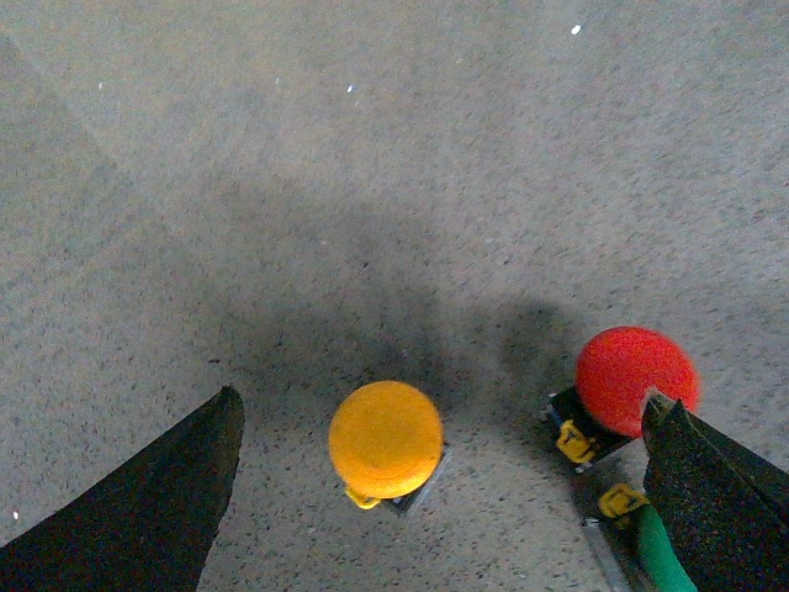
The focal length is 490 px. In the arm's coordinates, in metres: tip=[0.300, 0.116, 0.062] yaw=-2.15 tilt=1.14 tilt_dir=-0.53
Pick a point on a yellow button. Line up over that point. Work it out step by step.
Yellow button: at (385, 439)
Going straight down, the gripper lands at: (438, 529)
Gap right in the image: about -0.016 m
Gap up in the image: about 0.012 m
Image right, in the arm's axes = (cos(yaw), sin(yaw)) = (cos(-2.15), sin(-2.15)) = (-0.547, -0.837)
Image up, in the arm's axes = (-sin(yaw), cos(yaw)) = (0.837, -0.547)
Move = gap right * image right + gap up * image up = -0.016 * (-0.547, -0.837) + 0.012 * (0.837, -0.547) = (0.019, 0.007) m
Goal = tip + move = (0.300, 0.116) + (0.019, 0.007) = (0.319, 0.123) m
Distance to move = sqrt(0.019^2 + 0.007^2) = 0.02025 m
Already lined up (within 0.02 m)? 0.02025 >= 0.02, so no
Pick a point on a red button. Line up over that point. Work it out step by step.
Red button: at (635, 381)
Going straight down, the gripper lands at: (438, 529)
Gap right in the image: about 0.067 m
Gap up in the image: about 0.033 m
Image right, in the arm's axes = (cos(yaw), sin(yaw)) = (cos(-2.15), sin(-2.15)) = (-0.547, -0.837)
Image up, in the arm's axes = (-sin(yaw), cos(yaw)) = (0.837, -0.547)
Move = gap right * image right + gap up * image up = 0.067 * (-0.547, -0.837) + 0.033 * (0.837, -0.547) = (-0.009, -0.074) m
Goal = tip + move = (0.300, 0.116) + (-0.009, -0.074) = (0.291, 0.042) m
Distance to move = sqrt((-0.009)^2 + (-0.074)^2) = 0.075 m
Already lined up (within 0.02 m)? 0.075 >= 0.02, so no
